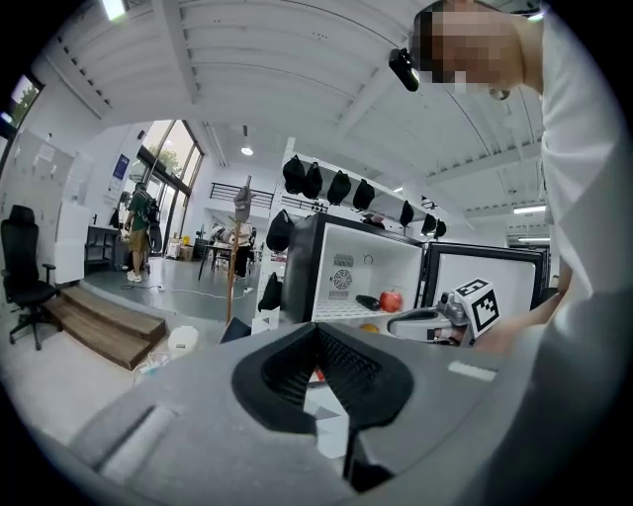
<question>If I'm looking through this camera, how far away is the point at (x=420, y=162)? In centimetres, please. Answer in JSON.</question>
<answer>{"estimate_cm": 202}</answer>
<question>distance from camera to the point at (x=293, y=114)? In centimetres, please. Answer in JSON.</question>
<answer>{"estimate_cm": 152}</answer>
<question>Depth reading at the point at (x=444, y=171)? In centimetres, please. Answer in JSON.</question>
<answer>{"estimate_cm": 198}</answer>
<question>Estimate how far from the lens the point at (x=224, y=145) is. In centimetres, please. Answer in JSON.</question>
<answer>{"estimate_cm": 460}</answer>
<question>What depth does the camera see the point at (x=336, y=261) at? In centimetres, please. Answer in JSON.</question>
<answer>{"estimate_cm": 58}</answer>
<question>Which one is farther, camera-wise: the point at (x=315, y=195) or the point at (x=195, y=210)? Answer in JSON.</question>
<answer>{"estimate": "point at (x=195, y=210)"}</answer>
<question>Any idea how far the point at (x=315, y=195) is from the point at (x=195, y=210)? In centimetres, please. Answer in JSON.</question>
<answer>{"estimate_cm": 637}</answer>
